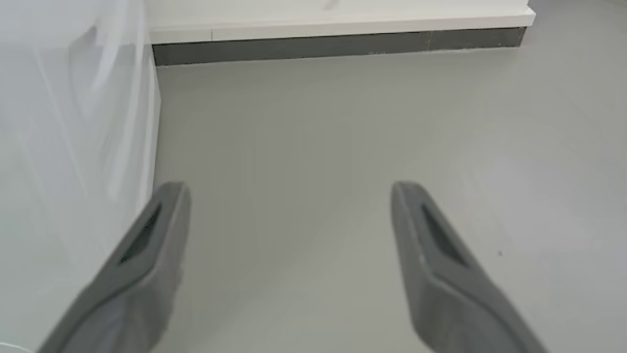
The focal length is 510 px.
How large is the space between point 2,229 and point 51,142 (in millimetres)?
62

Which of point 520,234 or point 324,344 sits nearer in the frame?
point 324,344

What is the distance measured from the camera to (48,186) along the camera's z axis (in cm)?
29.1

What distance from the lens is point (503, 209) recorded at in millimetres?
704

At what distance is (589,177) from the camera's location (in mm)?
756

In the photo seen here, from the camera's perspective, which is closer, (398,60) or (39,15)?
(39,15)

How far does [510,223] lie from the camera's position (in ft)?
2.26

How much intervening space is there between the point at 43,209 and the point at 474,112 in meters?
0.71

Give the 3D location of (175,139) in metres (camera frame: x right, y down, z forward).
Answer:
(-0.216, -0.059, 0.783)

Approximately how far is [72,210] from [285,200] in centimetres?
39.0

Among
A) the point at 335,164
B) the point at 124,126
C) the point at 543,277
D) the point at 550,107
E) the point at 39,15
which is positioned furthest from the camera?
the point at 550,107

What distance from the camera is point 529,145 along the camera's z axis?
803 millimetres

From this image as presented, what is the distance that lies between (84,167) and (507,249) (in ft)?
1.68

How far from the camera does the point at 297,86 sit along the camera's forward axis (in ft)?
2.92

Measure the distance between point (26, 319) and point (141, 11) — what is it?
1.591 ft

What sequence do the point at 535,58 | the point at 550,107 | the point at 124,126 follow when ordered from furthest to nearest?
1. the point at 535,58
2. the point at 550,107
3. the point at 124,126

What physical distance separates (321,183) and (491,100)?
359 millimetres

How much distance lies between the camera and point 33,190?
11.14 inches

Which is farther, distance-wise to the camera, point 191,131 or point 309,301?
point 191,131

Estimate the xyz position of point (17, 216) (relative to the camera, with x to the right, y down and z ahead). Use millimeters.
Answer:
(-178, 24, 295)

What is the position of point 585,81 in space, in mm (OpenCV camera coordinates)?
(485, -172, 936)

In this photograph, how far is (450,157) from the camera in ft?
2.54

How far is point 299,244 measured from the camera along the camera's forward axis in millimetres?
645
